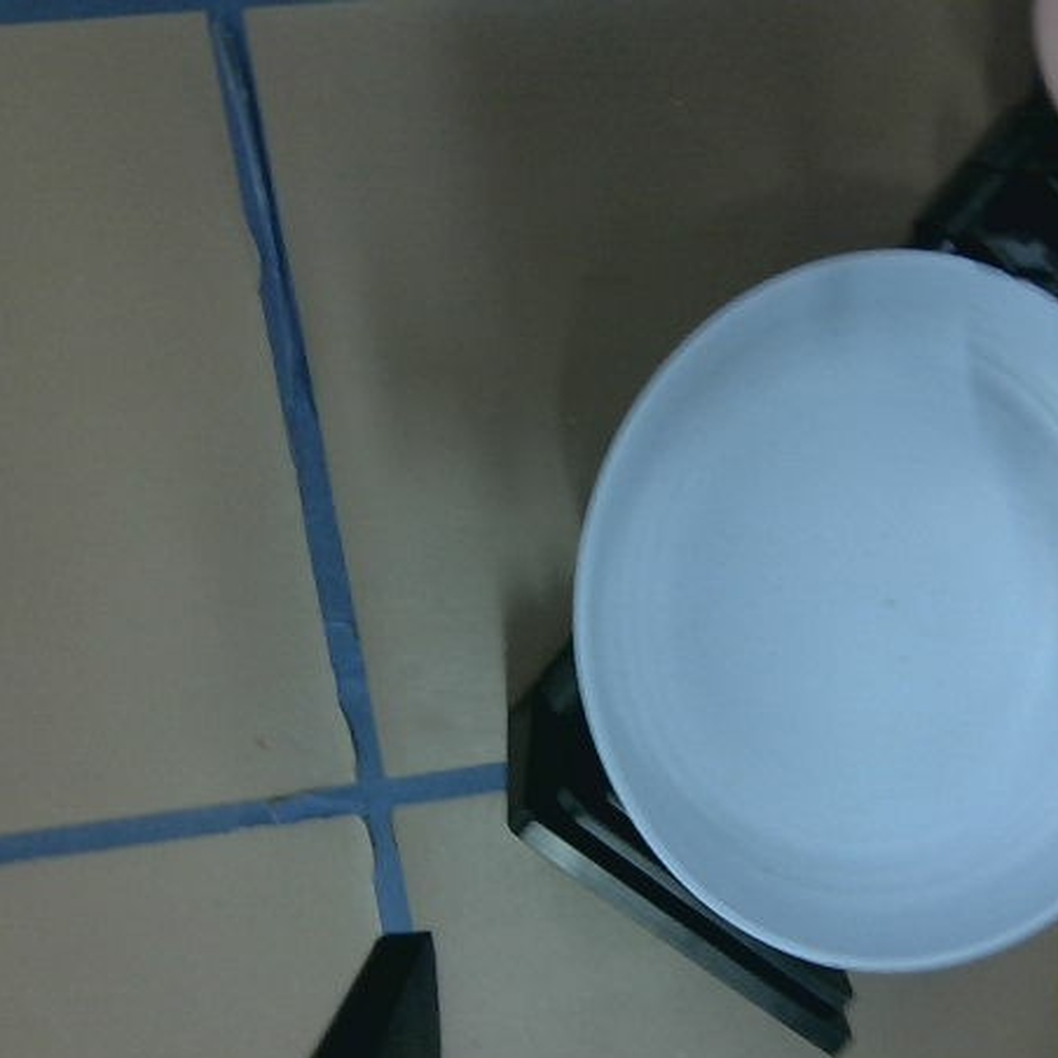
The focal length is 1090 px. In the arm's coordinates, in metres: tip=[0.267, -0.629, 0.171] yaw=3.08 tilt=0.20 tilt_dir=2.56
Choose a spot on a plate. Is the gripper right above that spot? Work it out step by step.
Plate: at (895, 567)
Spot straight below the gripper: (634, 668)
Gap right in the image: about 0.085 m
Gap up in the image: about 0.018 m
Image right, in the arm's axes = (cos(yaw), sin(yaw)) = (cos(3.08), sin(3.08)) = (-0.998, 0.062)
Image up, in the arm's axes = (-sin(yaw), cos(yaw)) = (-0.062, -0.998)
Move = gap right * image right + gap up * image up = 0.085 * (-0.998, 0.062) + 0.018 * (-0.062, -0.998) = (-0.086, -0.013) m
New position = tip + move = (0.267, -0.629) + (-0.086, -0.013) = (0.181, -0.642) m
Length of the move = sqrt((-0.086)^2 + (-0.013)^2) = 0.087 m
Lined up (within 0.02 m)? 0.087 >= 0.02, so no
